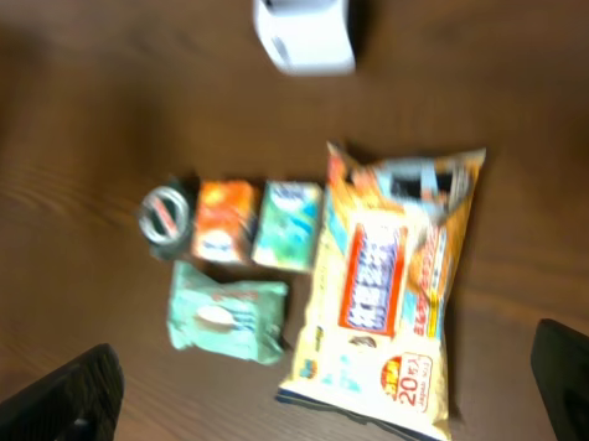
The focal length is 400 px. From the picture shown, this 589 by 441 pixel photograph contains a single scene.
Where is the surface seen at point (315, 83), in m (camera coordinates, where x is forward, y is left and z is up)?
(0.401, -0.022, 0.137)

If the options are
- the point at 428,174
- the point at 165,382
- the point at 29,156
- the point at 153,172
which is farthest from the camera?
the point at 29,156

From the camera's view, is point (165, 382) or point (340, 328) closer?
point (340, 328)

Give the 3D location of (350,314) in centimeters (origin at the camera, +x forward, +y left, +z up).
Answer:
(29.5, -4.2, -6.9)

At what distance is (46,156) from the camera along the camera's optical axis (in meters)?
0.550

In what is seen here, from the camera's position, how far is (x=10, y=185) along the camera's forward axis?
0.568m

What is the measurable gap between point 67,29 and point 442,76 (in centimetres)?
54.2

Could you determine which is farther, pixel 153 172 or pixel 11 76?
pixel 11 76

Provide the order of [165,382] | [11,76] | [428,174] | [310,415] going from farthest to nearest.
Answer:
[11,76] > [165,382] > [310,415] > [428,174]

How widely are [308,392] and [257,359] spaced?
5.2cm

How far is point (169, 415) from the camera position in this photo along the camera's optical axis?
15.34 inches

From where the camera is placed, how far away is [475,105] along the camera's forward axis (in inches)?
13.05

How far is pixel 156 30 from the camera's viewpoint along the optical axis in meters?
0.513

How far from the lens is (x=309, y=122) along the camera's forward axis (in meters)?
0.394

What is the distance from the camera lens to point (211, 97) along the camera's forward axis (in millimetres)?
453

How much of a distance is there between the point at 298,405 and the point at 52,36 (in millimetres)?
623

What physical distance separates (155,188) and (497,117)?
353mm

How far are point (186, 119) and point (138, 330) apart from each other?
23.5cm

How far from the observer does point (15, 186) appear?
1.848 ft

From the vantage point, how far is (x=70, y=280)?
48.2 centimetres

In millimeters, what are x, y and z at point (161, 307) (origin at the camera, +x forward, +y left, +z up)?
(419, 135, -90)

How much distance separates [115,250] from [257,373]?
22.0cm

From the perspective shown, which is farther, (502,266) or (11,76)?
(11,76)
